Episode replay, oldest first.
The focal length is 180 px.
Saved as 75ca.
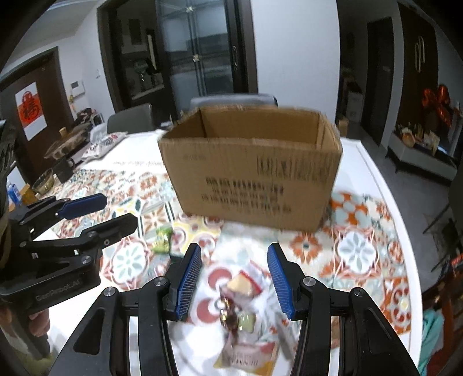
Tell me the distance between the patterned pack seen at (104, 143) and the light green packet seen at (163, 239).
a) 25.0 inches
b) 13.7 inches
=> a
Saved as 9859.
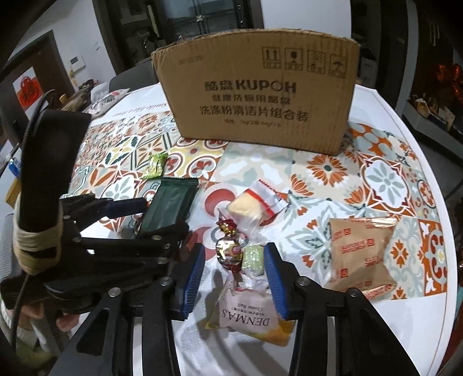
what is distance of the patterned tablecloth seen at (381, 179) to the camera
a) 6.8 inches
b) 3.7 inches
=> a
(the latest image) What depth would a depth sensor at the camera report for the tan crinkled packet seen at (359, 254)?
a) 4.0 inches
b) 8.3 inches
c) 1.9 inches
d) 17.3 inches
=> a
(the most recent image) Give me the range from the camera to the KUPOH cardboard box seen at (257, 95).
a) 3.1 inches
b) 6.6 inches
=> b
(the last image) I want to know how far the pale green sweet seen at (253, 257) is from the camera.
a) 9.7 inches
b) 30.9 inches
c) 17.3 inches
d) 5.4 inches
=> d
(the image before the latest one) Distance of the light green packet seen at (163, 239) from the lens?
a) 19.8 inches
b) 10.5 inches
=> b
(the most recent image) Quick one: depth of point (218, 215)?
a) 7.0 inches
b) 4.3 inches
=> a
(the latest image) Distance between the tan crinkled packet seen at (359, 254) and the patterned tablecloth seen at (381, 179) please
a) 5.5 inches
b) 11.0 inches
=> a
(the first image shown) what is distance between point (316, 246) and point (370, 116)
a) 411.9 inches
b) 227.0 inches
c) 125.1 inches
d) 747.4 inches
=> c
